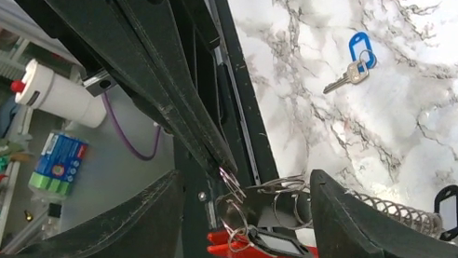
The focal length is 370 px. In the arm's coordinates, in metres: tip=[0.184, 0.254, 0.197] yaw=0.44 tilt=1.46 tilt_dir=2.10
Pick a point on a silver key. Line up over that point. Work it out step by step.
Silver key: at (352, 76)
Spot straight below the gripper: (279, 193)
Gap right in the image ≈ -0.021 m, after correcting for the viewing angle (in raw pixels, the point is right of the landing spot)
Gap up in the image ≈ 0.177 m
Image right, in the arm's axes = (cos(yaw), sin(yaw)) = (cos(0.44), sin(0.44)) = (0.905, 0.426)
Image up, in the arm's axes = (-sin(yaw), cos(yaw)) = (-0.426, 0.905)
Move = gap right × image right + gap up × image up = -0.021 × (0.905, 0.426) + 0.177 × (-0.426, 0.905) = (-0.094, 0.151) m
New position = tip + move = (0.184, 0.254) + (-0.094, 0.151) = (0.090, 0.405) m
Distance to move = √((-0.094)² + 0.151²) = 0.178 m
Already lined up (within 0.02 m)? 0.178 ≥ 0.02, so no
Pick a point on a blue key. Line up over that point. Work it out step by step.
Blue key: at (360, 36)
Spot straight below the gripper: (279, 193)
Gap right in the image ≈ -0.003 m
Gap up in the image ≈ 0.221 m
Image right, in the arm's axes = (cos(yaw), sin(yaw)) = (cos(0.44), sin(0.44)) = (0.905, 0.426)
Image up, in the arm's axes = (-sin(yaw), cos(yaw)) = (-0.426, 0.905)
Move = gap right × image right + gap up × image up = -0.003 × (0.905, 0.426) + 0.221 × (-0.426, 0.905) = (-0.097, 0.199) m
New position = tip + move = (0.184, 0.254) + (-0.097, 0.199) = (0.087, 0.453) m
Distance to move = √((-0.097)² + 0.199²) = 0.221 m
Already lined up (within 0.02 m)? 0.221 ≥ 0.02, so no
